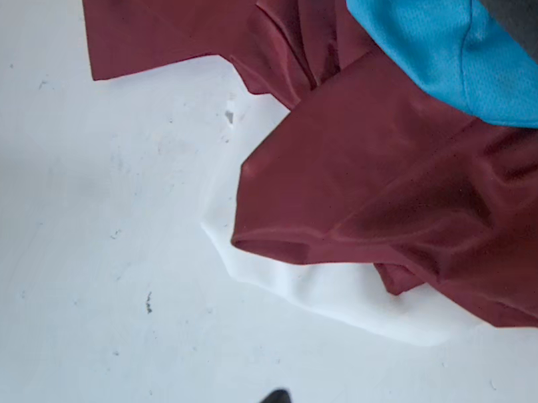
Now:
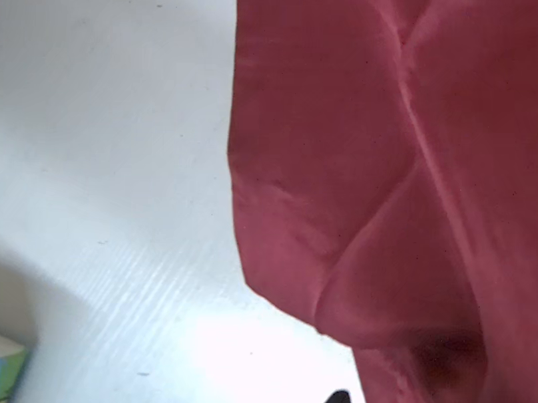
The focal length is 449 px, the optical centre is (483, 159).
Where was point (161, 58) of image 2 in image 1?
out of view
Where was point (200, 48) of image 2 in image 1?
out of view
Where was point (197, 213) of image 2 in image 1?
out of view
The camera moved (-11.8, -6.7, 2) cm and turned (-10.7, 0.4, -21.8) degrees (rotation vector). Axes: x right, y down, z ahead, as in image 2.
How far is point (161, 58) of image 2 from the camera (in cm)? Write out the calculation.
Match in image 1: out of view, so can't triangulate
Depth by eye ≈ 21.2 cm
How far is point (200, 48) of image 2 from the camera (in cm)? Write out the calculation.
Match in image 1: out of view, so can't triangulate
Depth by eye ≈ 21.2 cm
